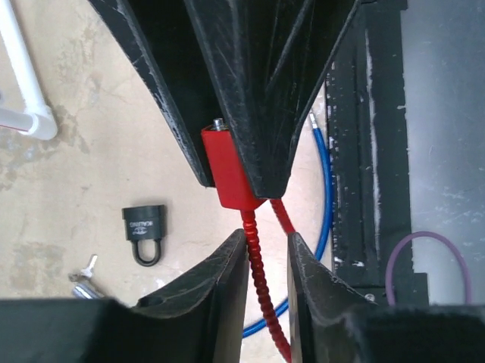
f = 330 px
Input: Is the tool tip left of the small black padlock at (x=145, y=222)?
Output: Nope.
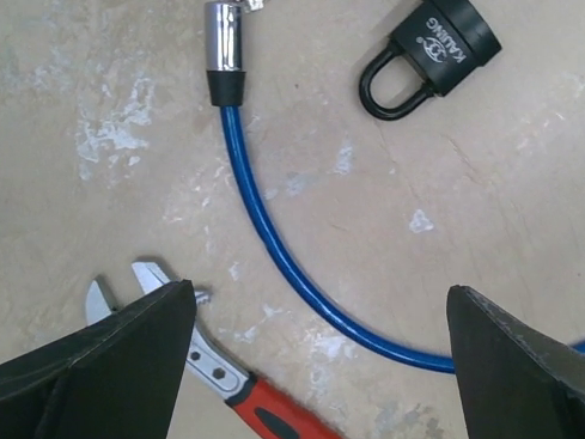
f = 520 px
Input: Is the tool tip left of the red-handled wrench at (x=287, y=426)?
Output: Nope.
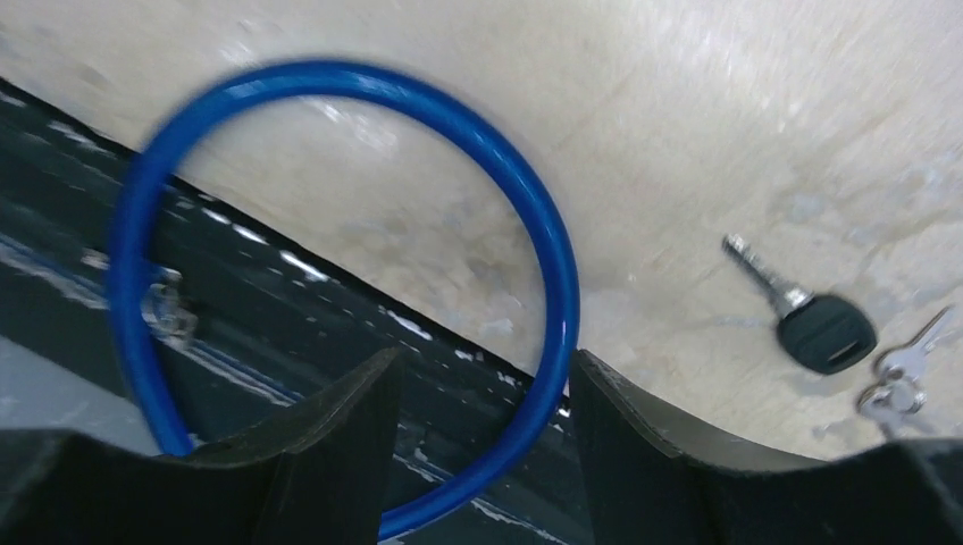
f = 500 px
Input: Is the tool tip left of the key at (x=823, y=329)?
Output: Yep.
